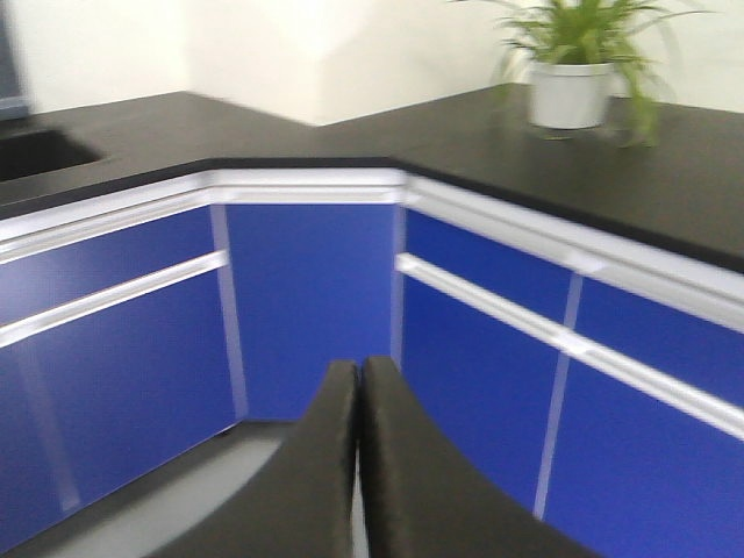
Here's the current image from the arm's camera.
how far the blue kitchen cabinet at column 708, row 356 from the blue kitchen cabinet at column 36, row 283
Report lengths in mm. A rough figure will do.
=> roughly 1049 millimeters
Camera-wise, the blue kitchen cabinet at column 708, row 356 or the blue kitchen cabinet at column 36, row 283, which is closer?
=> the blue kitchen cabinet at column 708, row 356
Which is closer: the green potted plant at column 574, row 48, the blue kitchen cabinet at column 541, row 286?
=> the blue kitchen cabinet
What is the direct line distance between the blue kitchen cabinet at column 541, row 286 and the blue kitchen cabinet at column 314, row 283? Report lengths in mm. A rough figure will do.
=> roughly 488 millimeters
